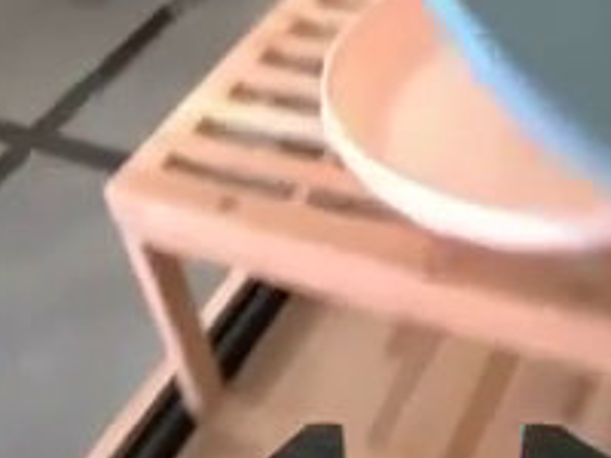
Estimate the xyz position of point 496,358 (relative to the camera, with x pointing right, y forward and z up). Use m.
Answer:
(0.103, 0.526, -0.070)

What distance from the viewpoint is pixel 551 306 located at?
1.069 ft

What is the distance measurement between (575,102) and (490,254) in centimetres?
13.6

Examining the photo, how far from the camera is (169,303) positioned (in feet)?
1.50

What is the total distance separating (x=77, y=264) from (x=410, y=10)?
1619 mm

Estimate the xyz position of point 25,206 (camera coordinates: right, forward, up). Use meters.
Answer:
(-0.597, 2.164, 0.046)

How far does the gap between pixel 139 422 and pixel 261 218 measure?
18.0 cm

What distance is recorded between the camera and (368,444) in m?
0.50

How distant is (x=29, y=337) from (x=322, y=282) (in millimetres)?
1578

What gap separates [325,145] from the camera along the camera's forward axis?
16.16 inches

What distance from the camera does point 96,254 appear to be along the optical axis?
6.566ft

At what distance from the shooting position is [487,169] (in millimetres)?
375

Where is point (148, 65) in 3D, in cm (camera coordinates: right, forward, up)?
(-38.7, 251.6, 40.2)

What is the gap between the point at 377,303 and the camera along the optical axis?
14.49 inches

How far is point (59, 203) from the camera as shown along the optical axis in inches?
84.86

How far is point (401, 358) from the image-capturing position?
536 mm

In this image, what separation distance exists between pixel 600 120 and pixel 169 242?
0.23 metres
